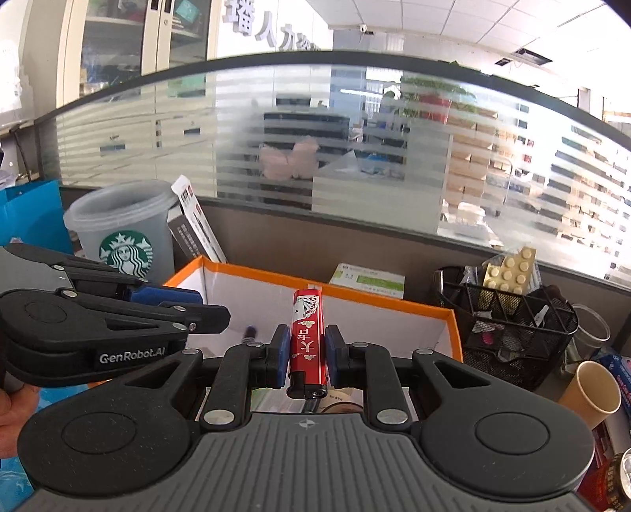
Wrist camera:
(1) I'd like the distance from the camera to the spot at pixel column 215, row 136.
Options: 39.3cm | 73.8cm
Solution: 39.3cm
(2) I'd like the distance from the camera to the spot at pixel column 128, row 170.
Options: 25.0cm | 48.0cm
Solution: 48.0cm
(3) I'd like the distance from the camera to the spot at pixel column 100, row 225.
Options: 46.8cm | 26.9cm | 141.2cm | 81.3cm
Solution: 26.9cm
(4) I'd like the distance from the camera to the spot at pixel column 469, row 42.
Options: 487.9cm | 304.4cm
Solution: 304.4cm
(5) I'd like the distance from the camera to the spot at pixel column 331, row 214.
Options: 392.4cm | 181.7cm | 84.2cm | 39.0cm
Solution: 39.0cm
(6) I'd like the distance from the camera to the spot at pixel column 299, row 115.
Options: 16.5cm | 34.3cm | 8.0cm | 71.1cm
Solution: 34.3cm
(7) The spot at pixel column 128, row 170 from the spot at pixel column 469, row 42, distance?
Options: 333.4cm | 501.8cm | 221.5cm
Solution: 501.8cm
